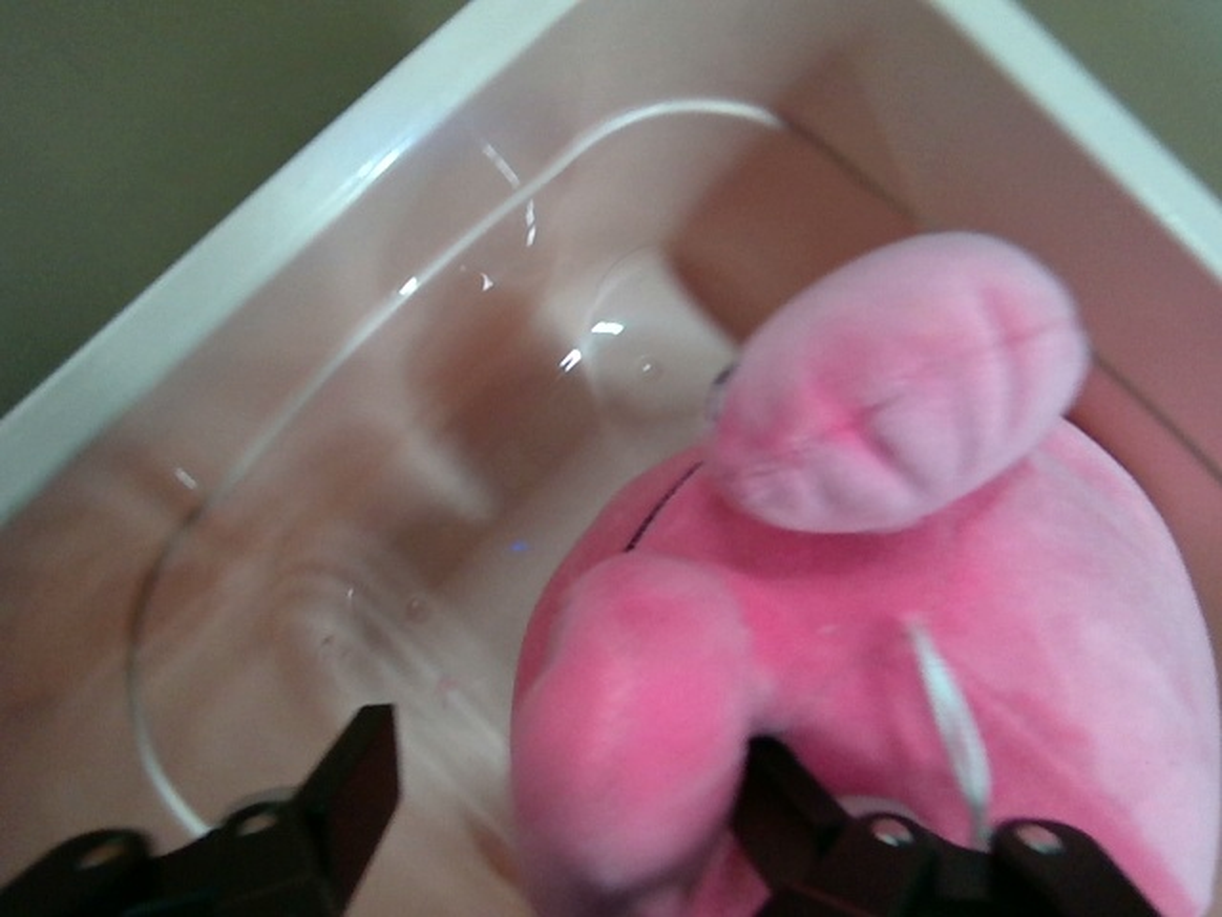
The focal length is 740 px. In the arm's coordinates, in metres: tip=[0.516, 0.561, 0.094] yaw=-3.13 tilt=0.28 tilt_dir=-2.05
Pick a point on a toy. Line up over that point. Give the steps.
Toy: pixel (892, 511)
Where the gripper would land: (566, 730)
Offset right in the picture ≈ 0.053 m
Offset up in the picture ≈ 0.044 m
Picture right, in the arm's axes = (cos(yaw), sin(yaw)) = (cos(-3.13), sin(-3.13)) = (-1.000, -0.012)
Picture up, in the arm's axes = (-sin(yaw), cos(yaw)) = (0.012, -1.000)
Move = offset right · picture right + offset up · picture up = 0.053 · (-1.000, -0.012) + 0.044 · (0.012, -1.000) = (-0.052, -0.045) m
Target = tip + move = (0.516, 0.561) + (-0.052, -0.045) = (0.464, 0.516) m
Length of the move = √((-0.052)² + (-0.045)²) = 0.069 m
Lined up already (within 0.02 m)? 0.069 ≥ 0.02, so no
